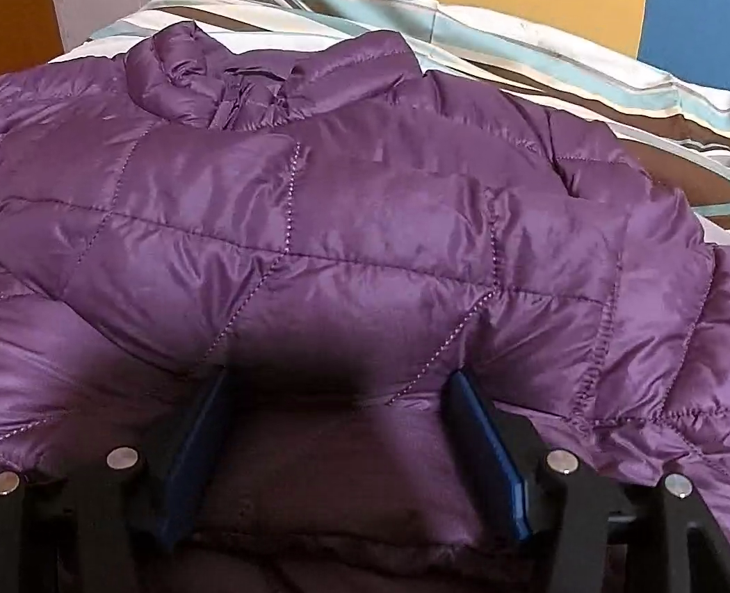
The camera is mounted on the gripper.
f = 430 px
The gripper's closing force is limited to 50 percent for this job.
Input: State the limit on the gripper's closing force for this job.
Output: The closing force is limited to 50 percent.
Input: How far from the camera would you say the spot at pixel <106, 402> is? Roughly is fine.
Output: 103 mm
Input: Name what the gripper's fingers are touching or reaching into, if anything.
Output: The purple jacket
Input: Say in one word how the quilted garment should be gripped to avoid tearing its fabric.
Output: Gently
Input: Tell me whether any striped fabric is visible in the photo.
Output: Yes, it is.
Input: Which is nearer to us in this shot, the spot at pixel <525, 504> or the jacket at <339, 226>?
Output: the spot at pixel <525, 504>
